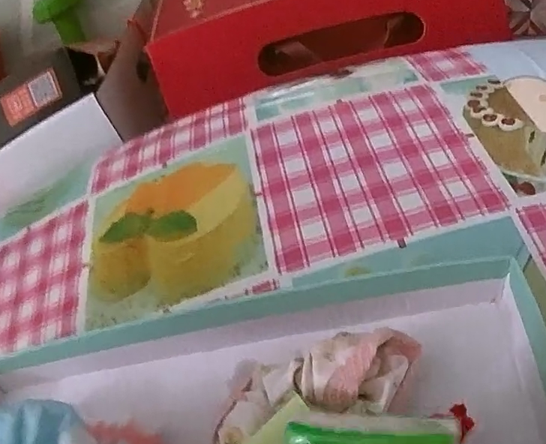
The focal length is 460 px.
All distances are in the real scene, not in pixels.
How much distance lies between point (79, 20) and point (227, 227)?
19.88 inches

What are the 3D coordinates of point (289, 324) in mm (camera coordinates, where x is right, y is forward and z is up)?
(7, 189, -43)

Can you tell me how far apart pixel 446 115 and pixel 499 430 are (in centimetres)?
19.3

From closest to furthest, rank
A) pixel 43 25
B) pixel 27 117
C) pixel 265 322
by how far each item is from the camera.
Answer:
1. pixel 265 322
2. pixel 27 117
3. pixel 43 25

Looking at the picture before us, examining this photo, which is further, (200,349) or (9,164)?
(9,164)

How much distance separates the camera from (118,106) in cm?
40.7

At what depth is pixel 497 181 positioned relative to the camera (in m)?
0.224

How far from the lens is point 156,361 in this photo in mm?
209

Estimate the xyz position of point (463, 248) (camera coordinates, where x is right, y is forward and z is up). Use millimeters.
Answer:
(89, 203, -10)

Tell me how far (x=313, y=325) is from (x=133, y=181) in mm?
184

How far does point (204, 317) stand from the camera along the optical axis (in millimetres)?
192

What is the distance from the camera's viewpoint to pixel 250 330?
0.193 metres

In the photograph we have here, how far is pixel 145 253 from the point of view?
10.43 inches

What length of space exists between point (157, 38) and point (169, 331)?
0.975 feet

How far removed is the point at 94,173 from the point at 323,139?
175mm

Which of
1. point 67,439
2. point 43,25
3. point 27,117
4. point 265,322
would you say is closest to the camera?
point 67,439

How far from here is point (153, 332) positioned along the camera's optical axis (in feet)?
0.652

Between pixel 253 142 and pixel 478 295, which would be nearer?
pixel 478 295

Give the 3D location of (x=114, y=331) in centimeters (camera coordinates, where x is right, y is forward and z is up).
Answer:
(-7.4, 19.9, -4.5)

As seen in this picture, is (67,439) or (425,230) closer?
(67,439)

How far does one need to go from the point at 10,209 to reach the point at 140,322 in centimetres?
24.1

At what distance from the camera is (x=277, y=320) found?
18.9 centimetres

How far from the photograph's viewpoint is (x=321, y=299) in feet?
0.595
